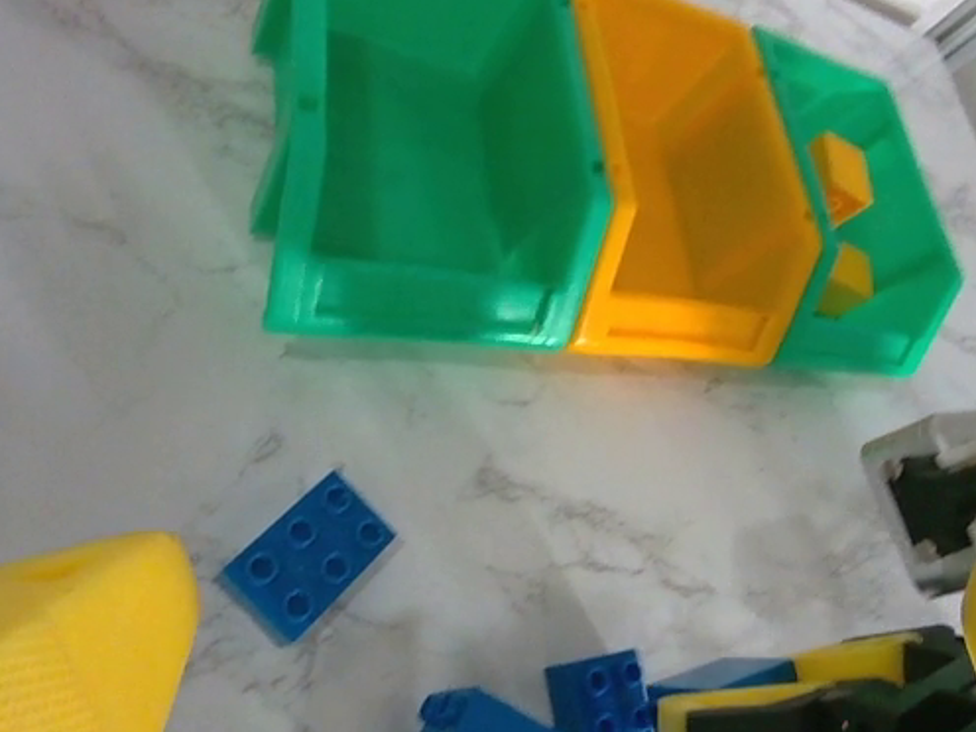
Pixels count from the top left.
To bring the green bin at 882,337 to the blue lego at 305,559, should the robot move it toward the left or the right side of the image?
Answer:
Left
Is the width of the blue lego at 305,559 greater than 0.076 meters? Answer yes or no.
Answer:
No
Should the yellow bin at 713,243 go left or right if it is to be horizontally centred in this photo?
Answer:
Left
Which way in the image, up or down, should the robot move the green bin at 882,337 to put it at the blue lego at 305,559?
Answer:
Down
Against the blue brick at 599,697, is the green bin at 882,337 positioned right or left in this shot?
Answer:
Right
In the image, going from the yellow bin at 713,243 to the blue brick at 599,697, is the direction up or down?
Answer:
Down
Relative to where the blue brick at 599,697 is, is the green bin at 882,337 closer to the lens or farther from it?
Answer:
Farther
